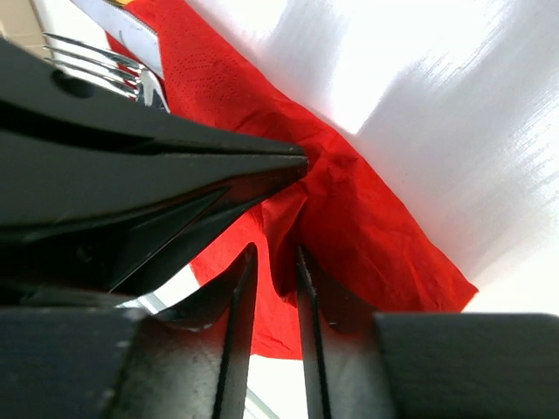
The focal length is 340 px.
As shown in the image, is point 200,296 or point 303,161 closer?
point 200,296

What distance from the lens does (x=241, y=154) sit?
0.364ft

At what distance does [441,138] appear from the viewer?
116mm

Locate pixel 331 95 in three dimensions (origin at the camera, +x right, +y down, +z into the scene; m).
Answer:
(0.019, -0.043, 0.129)

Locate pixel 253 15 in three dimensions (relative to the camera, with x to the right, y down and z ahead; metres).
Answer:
(-0.010, -0.074, 0.130)

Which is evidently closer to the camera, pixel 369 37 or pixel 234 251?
pixel 369 37

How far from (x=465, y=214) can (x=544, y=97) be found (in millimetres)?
44

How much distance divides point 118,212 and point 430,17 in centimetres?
10.4

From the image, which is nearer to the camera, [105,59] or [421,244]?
[421,244]

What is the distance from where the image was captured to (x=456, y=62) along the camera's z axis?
0.104 m

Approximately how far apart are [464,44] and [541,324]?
0.096 meters

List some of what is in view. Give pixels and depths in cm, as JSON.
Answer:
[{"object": "flat metal strip", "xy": [123, 30], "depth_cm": 16.4}, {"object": "shiny fork", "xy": [109, 64], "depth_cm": 17.9}]

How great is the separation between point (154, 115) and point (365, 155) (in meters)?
0.078

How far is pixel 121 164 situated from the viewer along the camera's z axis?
8.0cm

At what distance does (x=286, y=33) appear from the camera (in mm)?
127

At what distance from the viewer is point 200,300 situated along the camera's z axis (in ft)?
0.280

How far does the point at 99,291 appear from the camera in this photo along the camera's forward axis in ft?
0.328

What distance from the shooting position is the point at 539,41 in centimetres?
9.3
